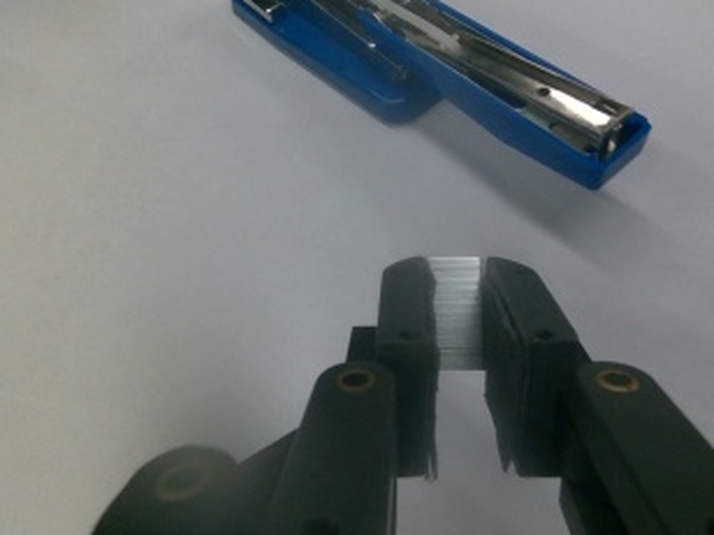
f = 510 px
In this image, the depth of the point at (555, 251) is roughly 16 centimeters.
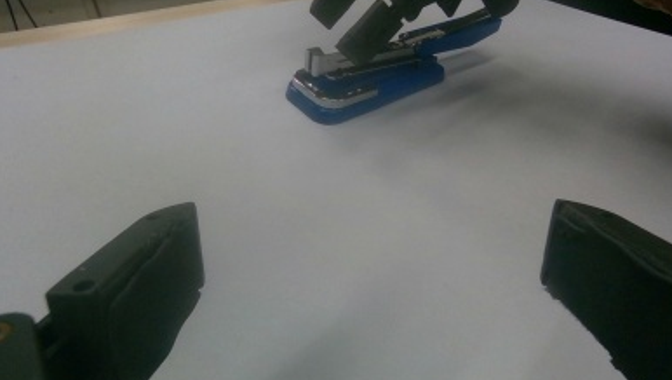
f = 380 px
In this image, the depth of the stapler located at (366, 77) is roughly 28 centimeters.
